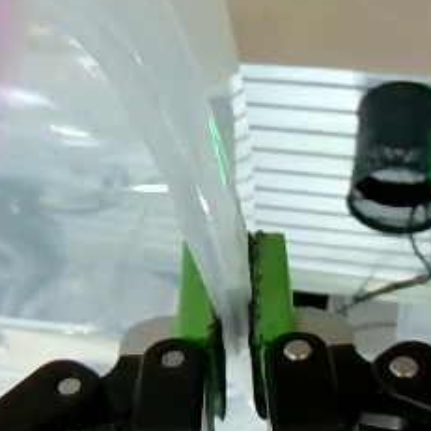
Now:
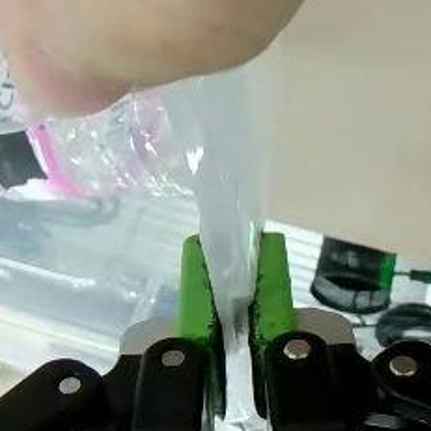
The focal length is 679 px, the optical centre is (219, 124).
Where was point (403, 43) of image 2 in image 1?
out of view
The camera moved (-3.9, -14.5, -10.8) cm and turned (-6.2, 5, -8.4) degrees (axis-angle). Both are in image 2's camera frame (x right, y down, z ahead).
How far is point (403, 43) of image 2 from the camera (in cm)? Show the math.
Same point in image 1: out of view, so can't triangulate
Depth ~ 31.9 cm
